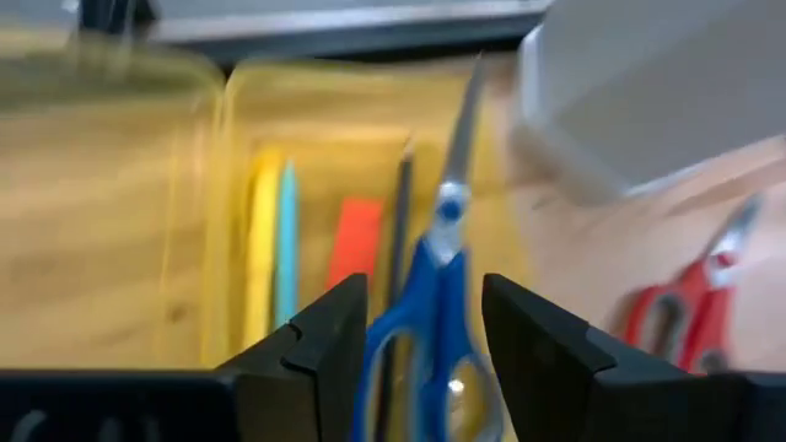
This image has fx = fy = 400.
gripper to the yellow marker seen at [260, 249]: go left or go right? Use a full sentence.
Relative to my fingers, the yellow marker seen at [260, 249] is on my left.
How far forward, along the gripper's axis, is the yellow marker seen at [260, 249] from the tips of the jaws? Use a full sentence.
Along where the gripper points, the separation between its tips and the yellow marker seen at [260, 249] is 0.06 meters.
